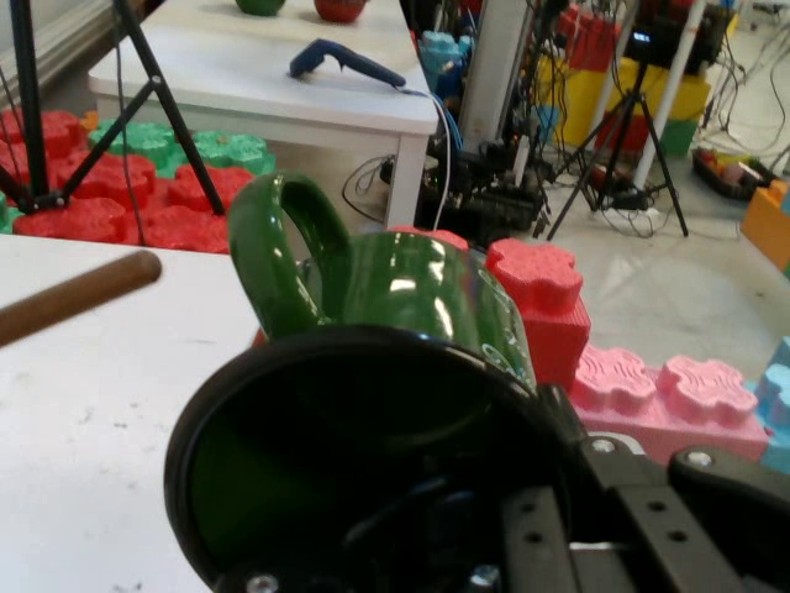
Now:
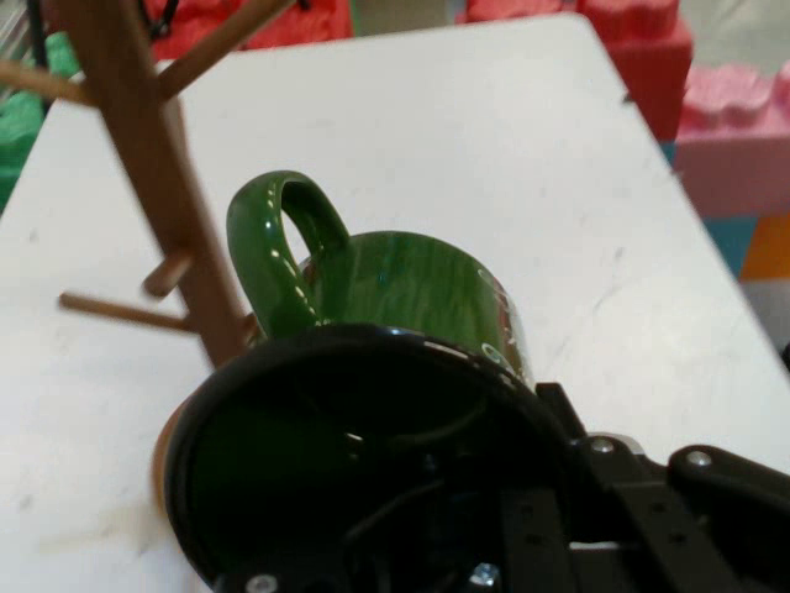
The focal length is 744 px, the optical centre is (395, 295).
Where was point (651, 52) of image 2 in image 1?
[550, 326]
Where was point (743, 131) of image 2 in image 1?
[627, 419]
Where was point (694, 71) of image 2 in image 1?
[586, 349]
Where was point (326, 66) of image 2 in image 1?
[222, 275]
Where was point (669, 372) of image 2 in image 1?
out of view
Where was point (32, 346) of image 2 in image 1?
out of view
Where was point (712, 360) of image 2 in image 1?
out of view
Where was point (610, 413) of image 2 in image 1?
out of view
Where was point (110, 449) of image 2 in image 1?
out of view
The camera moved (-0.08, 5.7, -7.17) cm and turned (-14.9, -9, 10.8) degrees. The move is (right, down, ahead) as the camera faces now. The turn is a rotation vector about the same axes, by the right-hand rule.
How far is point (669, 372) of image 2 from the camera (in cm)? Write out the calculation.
Match in image 1: out of view, so can't triangulate
Depth by eye ≈ 49.4 cm
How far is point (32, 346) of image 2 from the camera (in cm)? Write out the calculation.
Match in image 1: out of view, so can't triangulate
Depth by eye ≈ 57.4 cm
